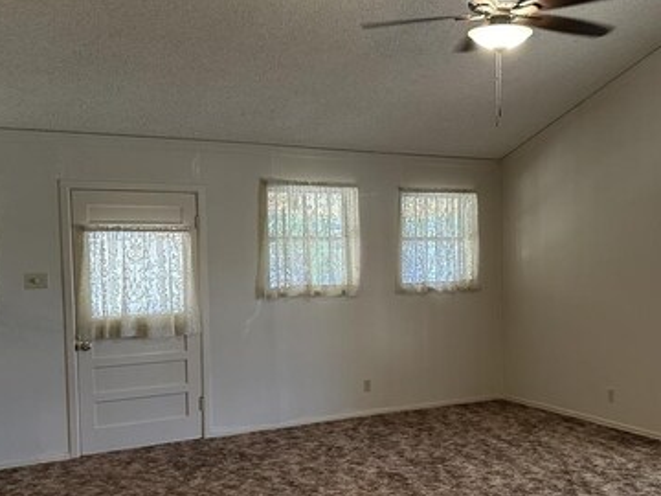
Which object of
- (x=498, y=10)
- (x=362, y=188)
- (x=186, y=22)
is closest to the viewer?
(x=498, y=10)

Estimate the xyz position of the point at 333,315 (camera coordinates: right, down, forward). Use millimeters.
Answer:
(33, 586, 6605)

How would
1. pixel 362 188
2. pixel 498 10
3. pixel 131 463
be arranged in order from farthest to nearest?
pixel 362 188 > pixel 131 463 > pixel 498 10

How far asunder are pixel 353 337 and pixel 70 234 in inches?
95.2

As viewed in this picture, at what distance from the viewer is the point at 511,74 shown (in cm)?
558

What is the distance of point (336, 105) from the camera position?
19.0 feet

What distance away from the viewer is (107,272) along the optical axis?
588 centimetres

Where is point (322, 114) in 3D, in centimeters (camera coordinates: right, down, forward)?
(-5, -102, 593)

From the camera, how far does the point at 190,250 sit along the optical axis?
6.13 metres

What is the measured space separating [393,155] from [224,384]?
2493 millimetres

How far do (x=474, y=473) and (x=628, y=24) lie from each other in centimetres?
324

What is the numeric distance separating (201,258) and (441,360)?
246 centimetres

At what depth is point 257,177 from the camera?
20.9 ft

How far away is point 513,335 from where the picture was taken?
7.18m

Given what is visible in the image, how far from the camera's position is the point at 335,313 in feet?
21.7

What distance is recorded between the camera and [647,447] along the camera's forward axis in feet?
17.2

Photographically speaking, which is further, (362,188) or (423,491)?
(362,188)

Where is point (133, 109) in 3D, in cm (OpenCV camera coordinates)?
(-134, -95, 553)

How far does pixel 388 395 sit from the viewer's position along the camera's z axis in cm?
685

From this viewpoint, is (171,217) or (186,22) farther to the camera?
(171,217)

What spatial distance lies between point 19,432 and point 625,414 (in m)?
4.55

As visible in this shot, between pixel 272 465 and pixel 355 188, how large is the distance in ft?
8.36

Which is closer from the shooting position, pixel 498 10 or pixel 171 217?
pixel 498 10
